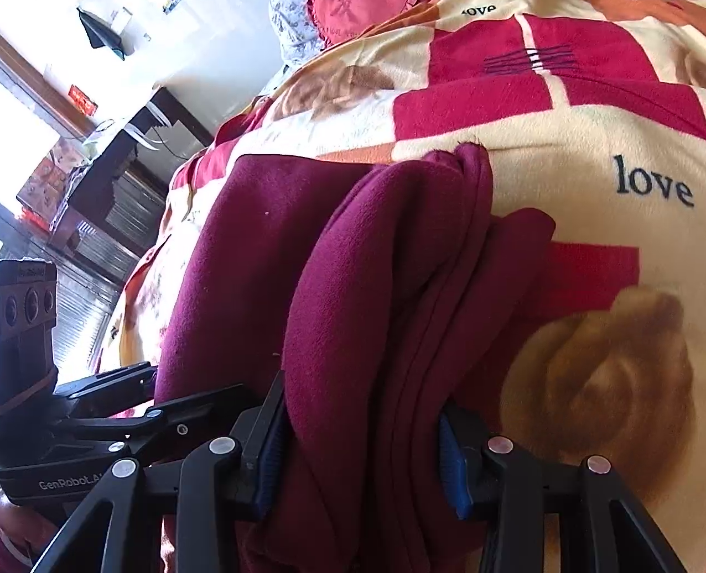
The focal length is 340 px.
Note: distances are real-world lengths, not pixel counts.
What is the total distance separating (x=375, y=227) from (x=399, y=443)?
65 millimetres

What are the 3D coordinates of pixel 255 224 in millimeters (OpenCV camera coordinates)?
(-50, -32, 168)

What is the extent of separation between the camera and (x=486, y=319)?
0.112 meters

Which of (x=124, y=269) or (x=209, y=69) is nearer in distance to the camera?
(x=209, y=69)

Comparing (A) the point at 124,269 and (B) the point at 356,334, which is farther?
(A) the point at 124,269

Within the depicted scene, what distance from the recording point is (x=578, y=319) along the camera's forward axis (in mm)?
144

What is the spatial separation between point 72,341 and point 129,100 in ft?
5.412

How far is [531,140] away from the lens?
18.1 centimetres

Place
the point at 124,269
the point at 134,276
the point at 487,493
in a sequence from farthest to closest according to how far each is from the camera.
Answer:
the point at 124,269
the point at 134,276
the point at 487,493

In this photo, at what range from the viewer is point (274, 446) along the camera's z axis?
3.26 inches

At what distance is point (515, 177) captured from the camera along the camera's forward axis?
0.611 ft

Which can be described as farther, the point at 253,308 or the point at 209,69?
the point at 209,69

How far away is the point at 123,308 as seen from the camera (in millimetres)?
431

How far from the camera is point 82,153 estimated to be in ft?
4.421

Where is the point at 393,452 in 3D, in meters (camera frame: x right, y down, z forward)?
(0.012, 0.049, 0.093)

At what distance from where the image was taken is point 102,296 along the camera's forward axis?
6.326 feet

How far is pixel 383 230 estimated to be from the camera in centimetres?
10.1

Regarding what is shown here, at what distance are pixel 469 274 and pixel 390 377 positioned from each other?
0.044m

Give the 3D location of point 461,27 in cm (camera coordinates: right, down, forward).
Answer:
(14.3, -34.4, 33.9)

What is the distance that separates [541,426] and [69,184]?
1994 mm

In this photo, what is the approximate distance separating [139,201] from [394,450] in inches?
105.78

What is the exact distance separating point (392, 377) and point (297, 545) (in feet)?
0.198

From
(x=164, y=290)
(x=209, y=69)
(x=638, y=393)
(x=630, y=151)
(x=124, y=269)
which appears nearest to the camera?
(x=638, y=393)
